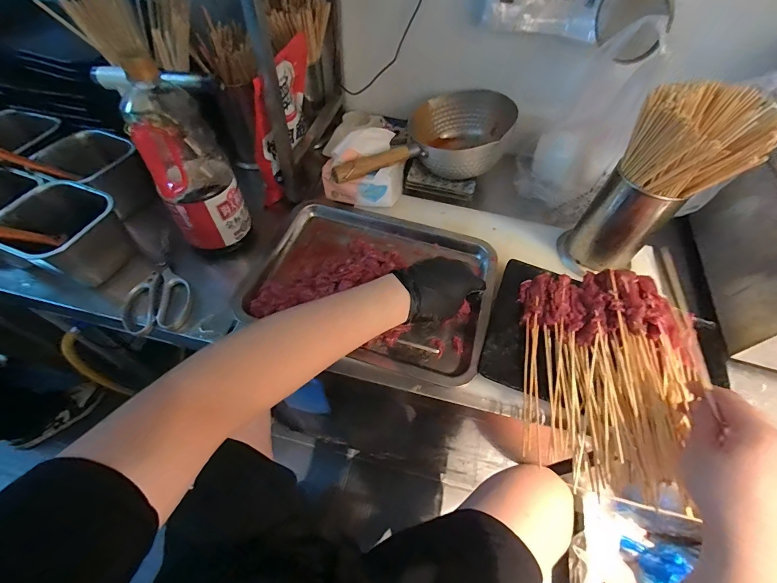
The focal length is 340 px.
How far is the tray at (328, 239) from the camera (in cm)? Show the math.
Opposite edges: (243, 279), (484, 341)
Physical span ≈ 38.0 cm
Span in the image = √((484 − 243)² + (341 − 279)²) = 249 px
Depth = focal length × physical span / span in the image = 340 × 38.0 / 249 = 51.9 cm
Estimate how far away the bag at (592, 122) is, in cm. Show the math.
Opposite edges: (666, 15), (543, 202)
Physical span ≈ 37.1 cm
Span in the image = √((666 − 543)² + (202 − 15)²) = 224 px
Depth = focal length × physical span / span in the image = 340 × 37.1 / 224 = 56.3 cm
